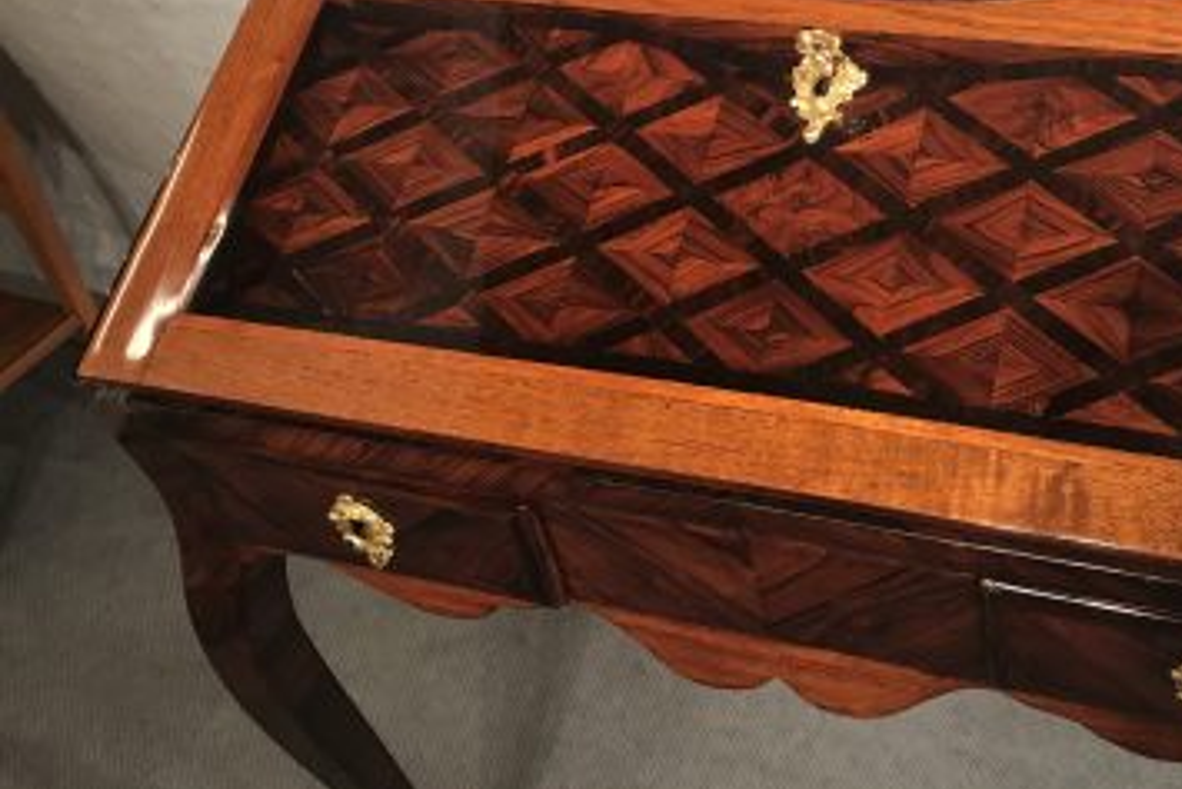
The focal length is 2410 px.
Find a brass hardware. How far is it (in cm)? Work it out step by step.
Location: (817, 74)
Opposite edges: (810, 144), (827, 31)
Size in the image = sqrt((827 - 810)^2 + (144 - 31)^2) = 114 px
Physical size ≈ 6.5 cm
Distance from the camera = focal length * physical size / size in the image = 2410 * 6.5 / 114 = 137.4 cm
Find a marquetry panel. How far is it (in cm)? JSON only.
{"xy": [897, 228], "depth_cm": 130.7}
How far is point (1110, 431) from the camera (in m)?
1.214
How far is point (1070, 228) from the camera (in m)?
1.288
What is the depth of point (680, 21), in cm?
140.7
